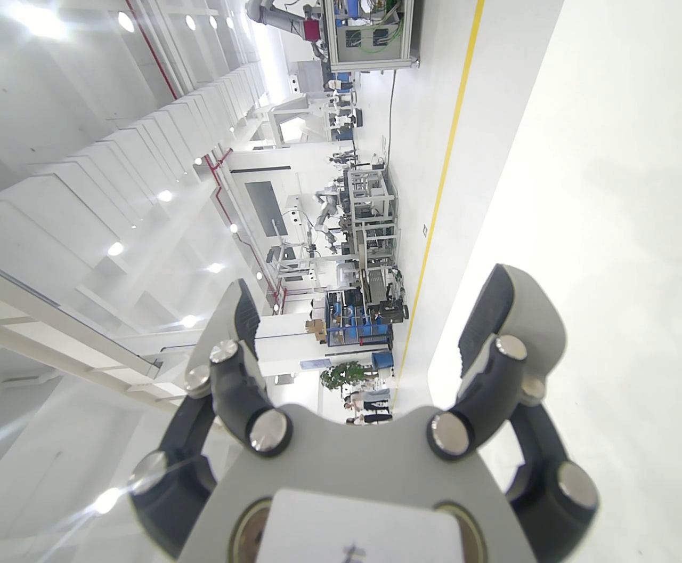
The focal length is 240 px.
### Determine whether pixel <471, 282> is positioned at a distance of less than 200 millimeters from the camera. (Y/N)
N.

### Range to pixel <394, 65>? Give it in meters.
2.482 meters.

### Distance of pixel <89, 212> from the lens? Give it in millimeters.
2848 millimeters.

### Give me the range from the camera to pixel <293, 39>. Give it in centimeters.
559.2 centimeters.

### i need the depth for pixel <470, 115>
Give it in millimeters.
1718 millimeters.

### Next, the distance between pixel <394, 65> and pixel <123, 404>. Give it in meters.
6.455 meters.

